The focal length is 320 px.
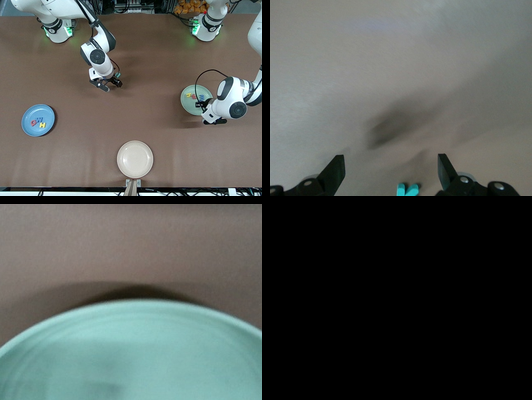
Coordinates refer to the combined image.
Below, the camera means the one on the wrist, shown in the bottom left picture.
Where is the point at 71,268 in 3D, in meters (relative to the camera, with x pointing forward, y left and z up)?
(0.158, 0.029, 0.016)

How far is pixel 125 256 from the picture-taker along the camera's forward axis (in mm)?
156

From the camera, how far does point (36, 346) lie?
0.545 feet

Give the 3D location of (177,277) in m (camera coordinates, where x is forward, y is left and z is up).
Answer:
(0.160, -0.023, 0.012)

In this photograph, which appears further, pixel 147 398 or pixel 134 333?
pixel 147 398

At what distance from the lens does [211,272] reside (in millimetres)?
159

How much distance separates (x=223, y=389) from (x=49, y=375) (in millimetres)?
101

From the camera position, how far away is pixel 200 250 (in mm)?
155

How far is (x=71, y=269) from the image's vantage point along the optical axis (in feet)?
0.519

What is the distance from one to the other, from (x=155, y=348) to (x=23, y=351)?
6.9cm

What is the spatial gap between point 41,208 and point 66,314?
49 mm

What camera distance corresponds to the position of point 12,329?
17.3 centimetres

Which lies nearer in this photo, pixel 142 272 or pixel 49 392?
pixel 142 272

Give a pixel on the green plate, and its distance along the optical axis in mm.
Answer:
(223, 367), 177 mm

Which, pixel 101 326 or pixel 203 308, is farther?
pixel 101 326

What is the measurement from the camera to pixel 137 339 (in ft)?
0.558

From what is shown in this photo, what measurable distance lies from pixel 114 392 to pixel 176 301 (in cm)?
6.6

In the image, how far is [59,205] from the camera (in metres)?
0.146
